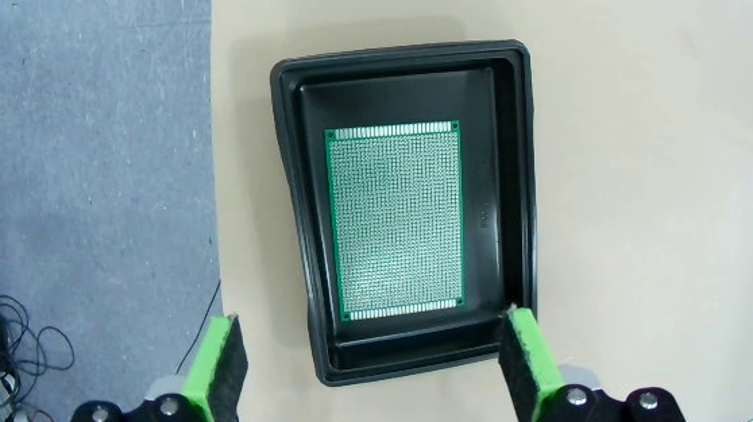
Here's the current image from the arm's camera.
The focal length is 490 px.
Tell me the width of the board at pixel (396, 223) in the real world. 0.078 metres
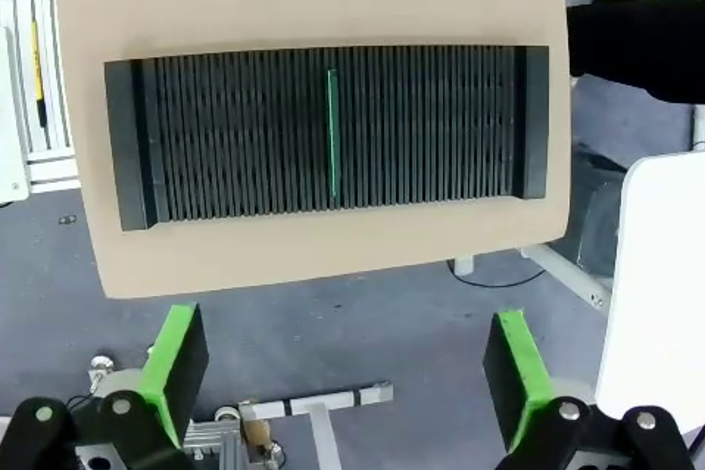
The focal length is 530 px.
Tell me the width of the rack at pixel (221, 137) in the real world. 0.176 metres
